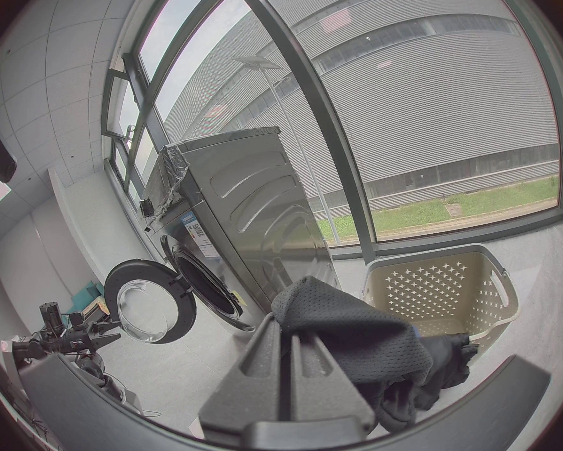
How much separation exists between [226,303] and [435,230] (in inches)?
45.64

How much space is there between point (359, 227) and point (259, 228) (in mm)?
628

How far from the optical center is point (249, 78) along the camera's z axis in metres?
0.77

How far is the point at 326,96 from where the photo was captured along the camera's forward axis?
0.65 metres

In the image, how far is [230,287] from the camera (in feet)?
1.22

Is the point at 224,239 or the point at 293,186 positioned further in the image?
the point at 293,186

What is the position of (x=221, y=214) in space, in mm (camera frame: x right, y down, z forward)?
(-118, -22, 314)

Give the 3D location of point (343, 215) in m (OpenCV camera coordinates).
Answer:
(0.381, -0.059, 0.977)

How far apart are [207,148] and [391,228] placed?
1.01 m

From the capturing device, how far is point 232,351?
0.75 metres

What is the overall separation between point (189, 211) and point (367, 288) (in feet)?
1.58

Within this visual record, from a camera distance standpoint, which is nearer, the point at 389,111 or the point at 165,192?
the point at 165,192

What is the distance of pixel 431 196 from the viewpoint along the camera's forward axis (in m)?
0.68

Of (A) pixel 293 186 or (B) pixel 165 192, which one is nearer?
(B) pixel 165 192

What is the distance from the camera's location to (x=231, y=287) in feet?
1.19

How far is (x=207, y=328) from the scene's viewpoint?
0.99 metres

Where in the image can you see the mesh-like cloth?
[357, 339]

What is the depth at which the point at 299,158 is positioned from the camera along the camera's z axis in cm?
91.3
